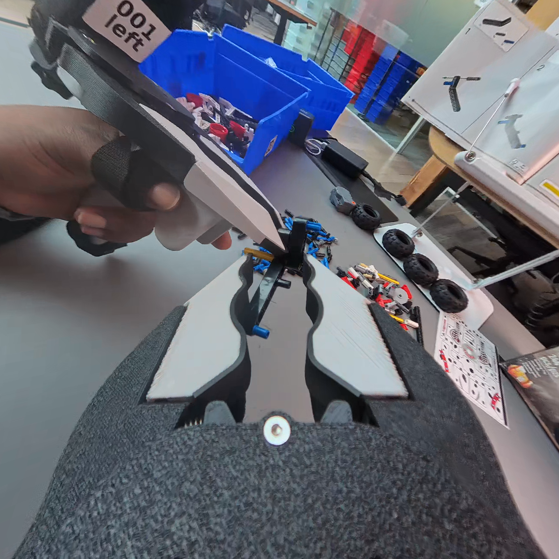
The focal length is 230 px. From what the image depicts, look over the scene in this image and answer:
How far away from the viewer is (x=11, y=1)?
1874 mm

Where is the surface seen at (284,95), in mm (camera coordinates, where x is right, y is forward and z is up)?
(11, 476, 374)

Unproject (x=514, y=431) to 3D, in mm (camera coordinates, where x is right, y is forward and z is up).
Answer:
(276, 276, -179)

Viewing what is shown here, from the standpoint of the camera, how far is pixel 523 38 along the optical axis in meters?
0.275

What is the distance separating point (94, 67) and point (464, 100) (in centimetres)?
40.3

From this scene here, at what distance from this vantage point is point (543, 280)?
2.455 m

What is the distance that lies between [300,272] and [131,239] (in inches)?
7.25

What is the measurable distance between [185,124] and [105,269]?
0.472 feet

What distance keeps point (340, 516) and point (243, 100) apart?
0.628 metres

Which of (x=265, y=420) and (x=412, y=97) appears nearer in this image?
(x=265, y=420)

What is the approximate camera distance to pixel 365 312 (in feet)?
0.296

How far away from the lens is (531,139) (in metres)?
0.275

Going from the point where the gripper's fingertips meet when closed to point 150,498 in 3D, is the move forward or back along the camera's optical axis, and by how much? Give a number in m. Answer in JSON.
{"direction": "back", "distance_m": 0.110}

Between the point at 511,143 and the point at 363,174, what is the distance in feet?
1.003

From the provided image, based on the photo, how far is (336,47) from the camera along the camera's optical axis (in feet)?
13.973

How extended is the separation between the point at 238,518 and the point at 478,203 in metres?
1.832

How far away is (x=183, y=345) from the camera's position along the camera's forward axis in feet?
0.250

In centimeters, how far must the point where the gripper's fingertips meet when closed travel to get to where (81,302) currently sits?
16.6

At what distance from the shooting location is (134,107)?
0.105m

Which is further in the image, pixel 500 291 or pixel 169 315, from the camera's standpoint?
pixel 500 291

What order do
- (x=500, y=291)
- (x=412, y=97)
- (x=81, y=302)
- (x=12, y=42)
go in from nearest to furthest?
(x=81, y=302) → (x=412, y=97) → (x=12, y=42) → (x=500, y=291)

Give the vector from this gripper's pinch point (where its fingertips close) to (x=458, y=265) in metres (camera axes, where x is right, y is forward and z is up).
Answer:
(0.368, 0.330, 0.013)

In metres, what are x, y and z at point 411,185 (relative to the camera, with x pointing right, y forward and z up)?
(1.312, 2.326, 0.931)

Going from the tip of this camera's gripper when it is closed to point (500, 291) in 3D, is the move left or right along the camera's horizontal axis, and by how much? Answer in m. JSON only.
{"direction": "right", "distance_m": 1.848}

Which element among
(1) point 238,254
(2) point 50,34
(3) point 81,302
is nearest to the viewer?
(2) point 50,34

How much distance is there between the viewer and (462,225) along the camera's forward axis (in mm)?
2763

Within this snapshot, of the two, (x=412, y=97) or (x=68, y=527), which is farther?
(x=412, y=97)
